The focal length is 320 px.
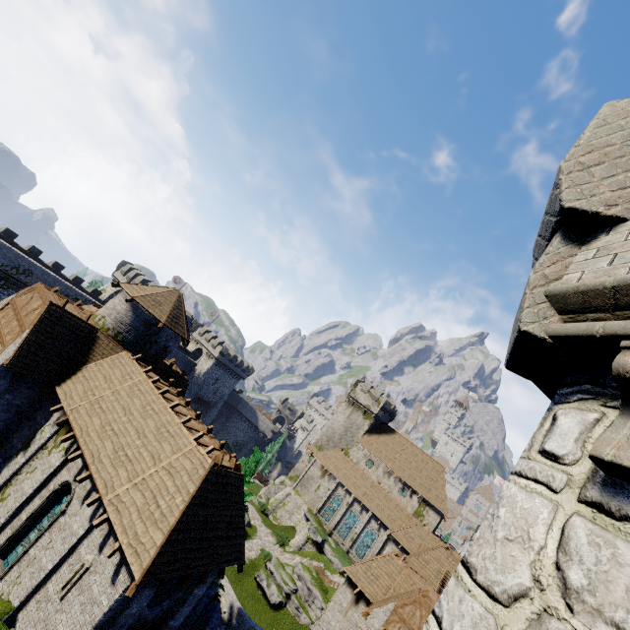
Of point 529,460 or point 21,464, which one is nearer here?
point 529,460

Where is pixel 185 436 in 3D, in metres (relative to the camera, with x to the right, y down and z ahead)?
(-6.24, 5.86, 15.19)

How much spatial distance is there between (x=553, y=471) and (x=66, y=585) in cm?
1695

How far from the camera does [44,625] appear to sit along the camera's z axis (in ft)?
36.8

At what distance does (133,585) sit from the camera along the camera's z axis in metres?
10.4

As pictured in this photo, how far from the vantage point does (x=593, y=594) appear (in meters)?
1.73

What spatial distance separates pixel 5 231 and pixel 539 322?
5286 centimetres

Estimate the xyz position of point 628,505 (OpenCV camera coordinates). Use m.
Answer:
(1.86, 1.13, 1.87)

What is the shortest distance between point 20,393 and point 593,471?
909 inches

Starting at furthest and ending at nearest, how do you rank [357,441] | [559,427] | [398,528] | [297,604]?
[357,441], [398,528], [297,604], [559,427]

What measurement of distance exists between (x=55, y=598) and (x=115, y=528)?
3.33 m

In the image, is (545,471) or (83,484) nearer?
(545,471)

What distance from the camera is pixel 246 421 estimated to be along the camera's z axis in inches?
2827

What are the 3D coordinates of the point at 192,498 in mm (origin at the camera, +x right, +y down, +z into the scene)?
(-5030, 7536, 12930)

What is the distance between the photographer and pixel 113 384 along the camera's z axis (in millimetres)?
17625

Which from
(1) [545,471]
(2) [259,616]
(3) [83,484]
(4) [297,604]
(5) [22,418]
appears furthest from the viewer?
(4) [297,604]

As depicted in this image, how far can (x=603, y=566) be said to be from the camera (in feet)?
5.81

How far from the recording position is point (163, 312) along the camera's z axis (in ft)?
70.3

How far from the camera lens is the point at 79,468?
1441cm

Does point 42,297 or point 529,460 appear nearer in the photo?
point 529,460

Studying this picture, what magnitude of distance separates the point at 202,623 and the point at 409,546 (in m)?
28.8

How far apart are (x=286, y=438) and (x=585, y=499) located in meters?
79.5

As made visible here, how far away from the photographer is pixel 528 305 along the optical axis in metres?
2.93
